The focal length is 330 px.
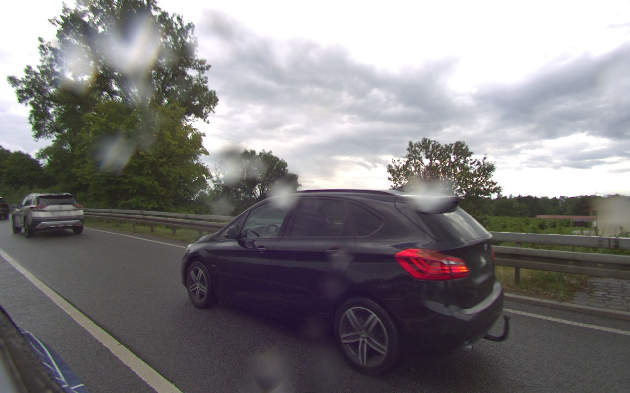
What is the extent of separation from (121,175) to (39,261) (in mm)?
16685

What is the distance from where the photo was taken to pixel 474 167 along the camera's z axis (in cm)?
2727

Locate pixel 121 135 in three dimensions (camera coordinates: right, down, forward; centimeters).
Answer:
(-1407, -438, 2444)

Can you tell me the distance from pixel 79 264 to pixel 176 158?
1687cm

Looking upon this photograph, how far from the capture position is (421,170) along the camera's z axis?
27495 mm

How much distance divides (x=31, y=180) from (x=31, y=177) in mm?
6414

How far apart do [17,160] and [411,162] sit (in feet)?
204

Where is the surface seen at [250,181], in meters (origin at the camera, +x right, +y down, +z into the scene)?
(-7.13, -1.64, 39.44)

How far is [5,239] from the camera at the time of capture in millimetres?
12293

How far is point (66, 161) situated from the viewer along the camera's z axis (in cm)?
3143

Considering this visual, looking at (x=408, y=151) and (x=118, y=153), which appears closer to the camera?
(x=118, y=153)

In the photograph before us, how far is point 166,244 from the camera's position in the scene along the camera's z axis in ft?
34.8

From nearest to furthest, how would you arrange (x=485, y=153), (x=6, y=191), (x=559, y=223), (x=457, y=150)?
1. (x=559, y=223)
2. (x=457, y=150)
3. (x=485, y=153)
4. (x=6, y=191)

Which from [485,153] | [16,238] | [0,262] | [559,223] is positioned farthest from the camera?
[485,153]

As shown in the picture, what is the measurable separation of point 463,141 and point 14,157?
7349 centimetres

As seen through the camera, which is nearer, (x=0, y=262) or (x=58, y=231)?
(x=0, y=262)

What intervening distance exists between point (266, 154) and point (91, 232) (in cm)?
3009

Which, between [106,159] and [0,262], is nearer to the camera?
[0,262]

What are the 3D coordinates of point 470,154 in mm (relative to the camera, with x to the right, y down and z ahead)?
(11971, -3005, 24524)

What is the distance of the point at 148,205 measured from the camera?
76.8ft

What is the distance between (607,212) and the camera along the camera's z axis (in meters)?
50.9

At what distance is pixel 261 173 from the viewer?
40050 mm

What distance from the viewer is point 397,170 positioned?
1209 inches
